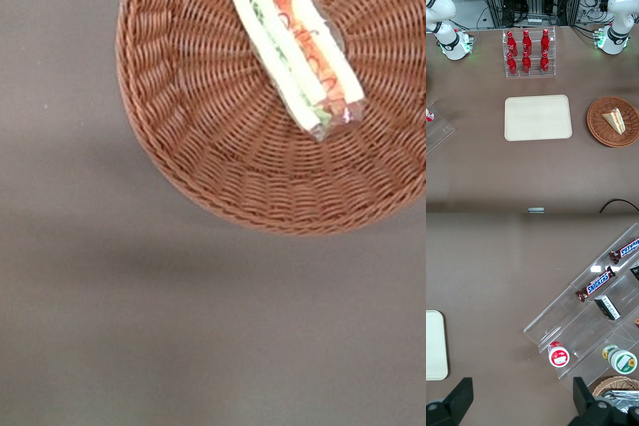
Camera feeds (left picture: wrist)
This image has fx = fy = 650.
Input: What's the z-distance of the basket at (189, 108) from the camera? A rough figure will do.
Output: About 57cm
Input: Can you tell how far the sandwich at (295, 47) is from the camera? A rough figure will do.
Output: About 46cm
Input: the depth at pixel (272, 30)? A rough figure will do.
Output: About 48cm
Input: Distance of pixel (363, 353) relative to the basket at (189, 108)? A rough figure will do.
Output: About 30cm
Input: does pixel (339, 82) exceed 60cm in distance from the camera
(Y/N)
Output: N
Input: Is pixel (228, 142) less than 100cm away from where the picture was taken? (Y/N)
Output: Y
